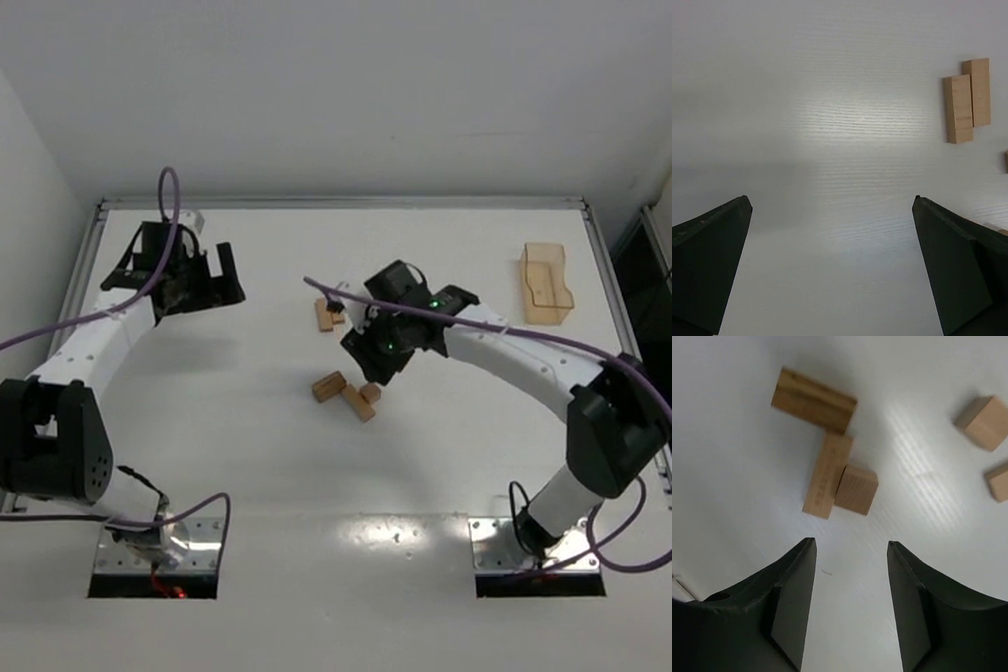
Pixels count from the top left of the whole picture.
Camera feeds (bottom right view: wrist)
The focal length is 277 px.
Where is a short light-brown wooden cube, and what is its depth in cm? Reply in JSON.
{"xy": [856, 488], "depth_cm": 22.2}
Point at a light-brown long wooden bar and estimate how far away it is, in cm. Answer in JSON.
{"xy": [827, 475], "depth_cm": 23.5}
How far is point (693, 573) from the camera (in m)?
0.289
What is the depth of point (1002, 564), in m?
0.271
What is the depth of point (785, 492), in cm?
25.5
